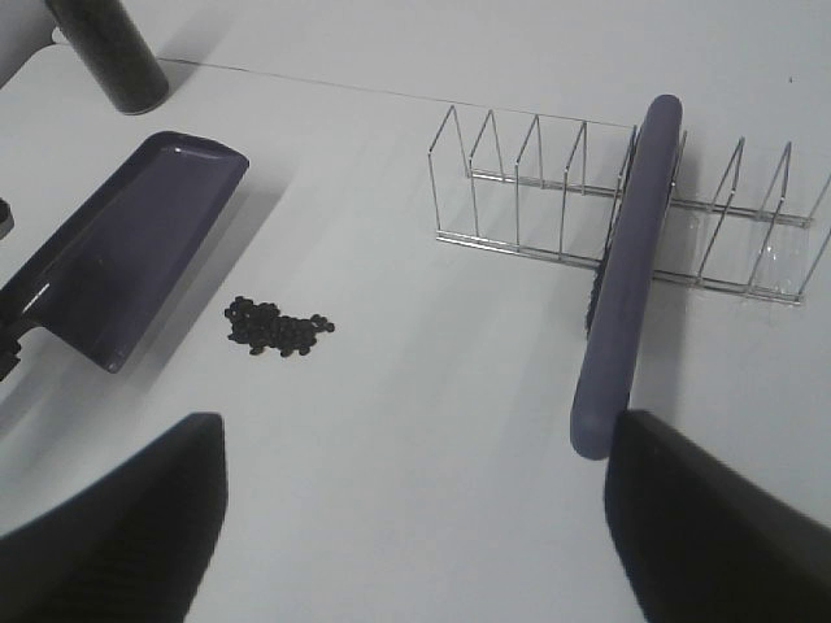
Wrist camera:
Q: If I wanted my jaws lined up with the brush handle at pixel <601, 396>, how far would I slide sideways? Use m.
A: 0.104 right
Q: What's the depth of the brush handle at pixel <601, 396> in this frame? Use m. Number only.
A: 0.351
